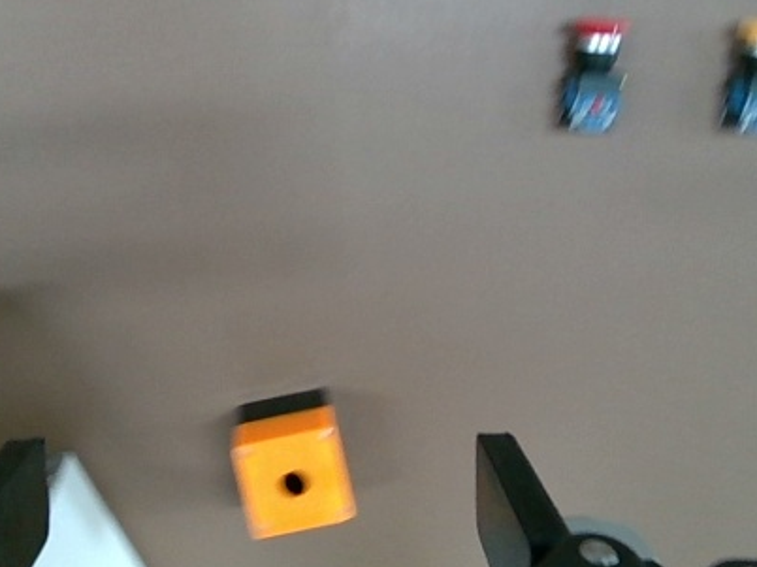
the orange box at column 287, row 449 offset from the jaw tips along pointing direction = 34.2 centimetres.
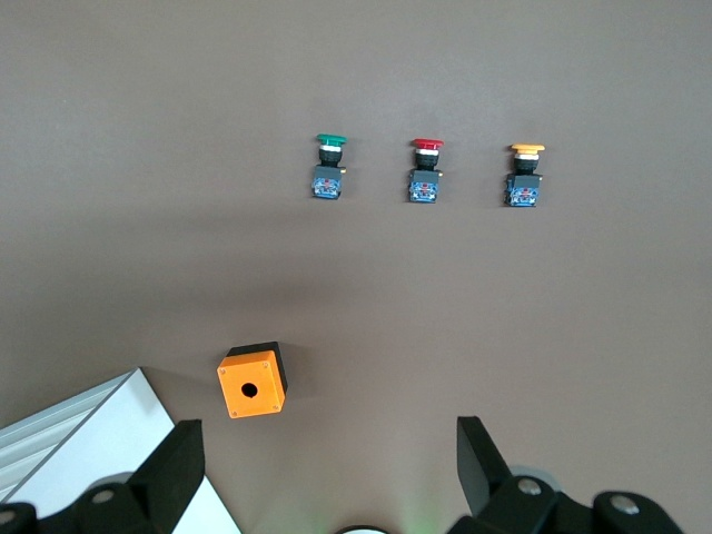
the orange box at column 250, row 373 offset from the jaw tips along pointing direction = 39.3 centimetres.
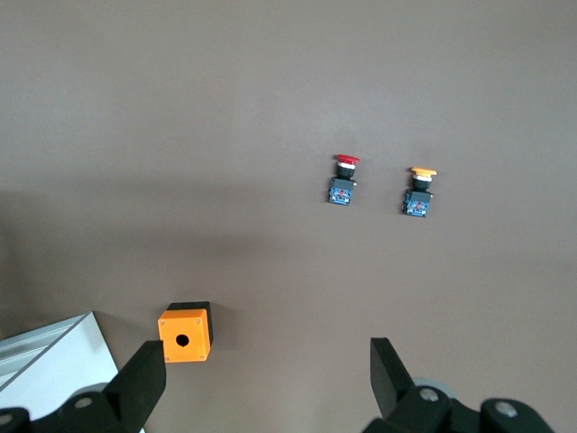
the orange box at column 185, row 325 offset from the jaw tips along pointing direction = 38.1 centimetres.
